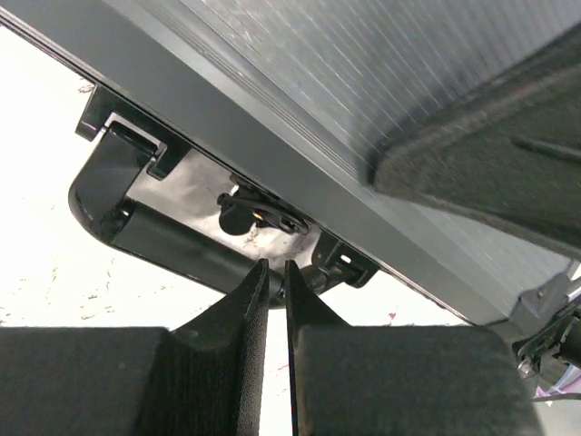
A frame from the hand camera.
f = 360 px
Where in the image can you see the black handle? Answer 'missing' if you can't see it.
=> (172, 241)
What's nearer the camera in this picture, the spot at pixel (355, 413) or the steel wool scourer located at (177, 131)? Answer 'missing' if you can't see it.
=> missing
